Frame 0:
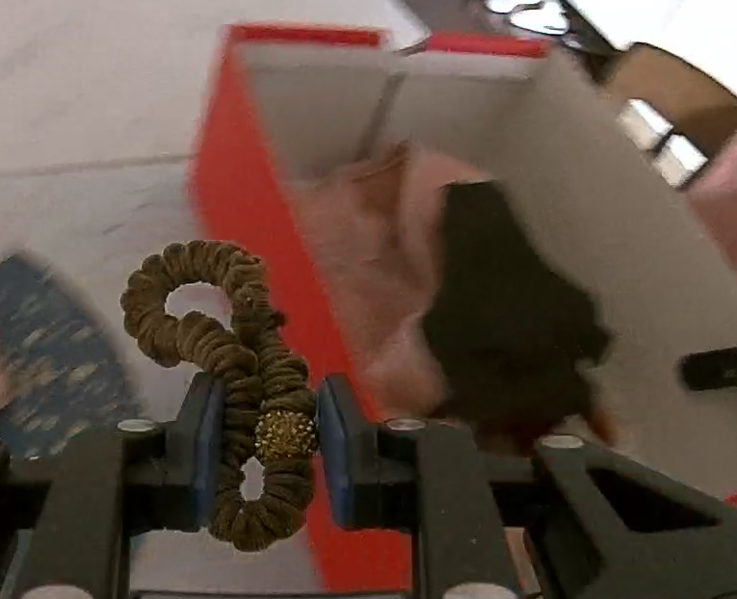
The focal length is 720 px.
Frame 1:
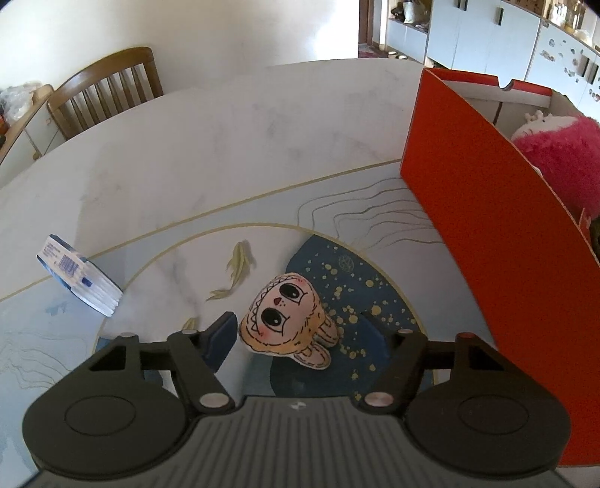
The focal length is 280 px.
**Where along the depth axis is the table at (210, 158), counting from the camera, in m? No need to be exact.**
0.27 meters

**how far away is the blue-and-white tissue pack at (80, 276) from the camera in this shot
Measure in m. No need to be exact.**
0.15 meters

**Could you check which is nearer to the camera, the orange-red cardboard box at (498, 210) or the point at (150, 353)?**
the point at (150, 353)

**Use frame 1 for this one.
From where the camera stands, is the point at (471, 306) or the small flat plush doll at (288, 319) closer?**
the small flat plush doll at (288, 319)

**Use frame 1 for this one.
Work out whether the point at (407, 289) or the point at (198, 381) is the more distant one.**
the point at (407, 289)

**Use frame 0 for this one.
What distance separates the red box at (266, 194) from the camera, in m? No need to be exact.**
0.27 meters

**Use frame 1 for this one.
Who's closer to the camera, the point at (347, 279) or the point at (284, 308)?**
the point at (284, 308)

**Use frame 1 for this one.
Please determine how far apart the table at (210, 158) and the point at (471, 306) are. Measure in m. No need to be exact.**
0.27 meters

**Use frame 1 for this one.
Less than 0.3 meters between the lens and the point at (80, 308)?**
yes

